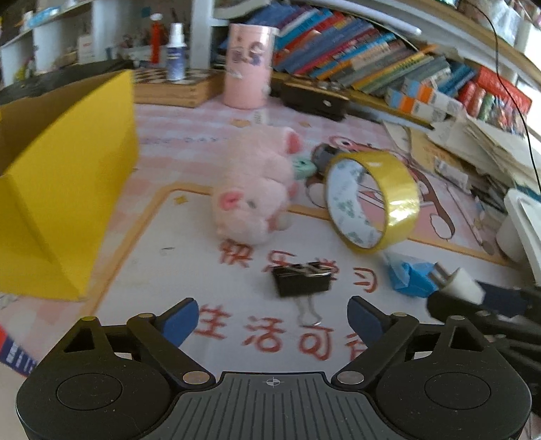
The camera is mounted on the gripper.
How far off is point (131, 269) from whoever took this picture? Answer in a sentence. From the lens, point (131, 269) is about 7.4 inches away.
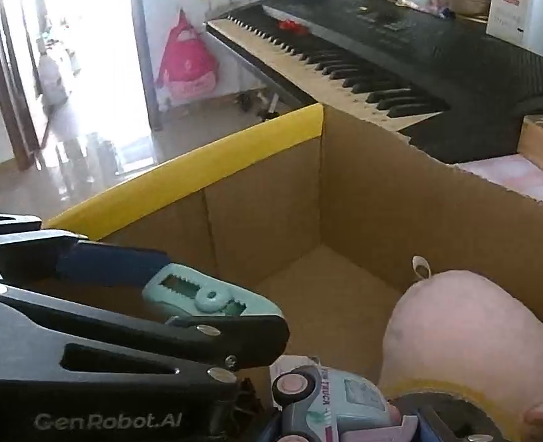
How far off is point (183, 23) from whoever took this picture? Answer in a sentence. From the lens, point (183, 23) is about 90.0 inches away.
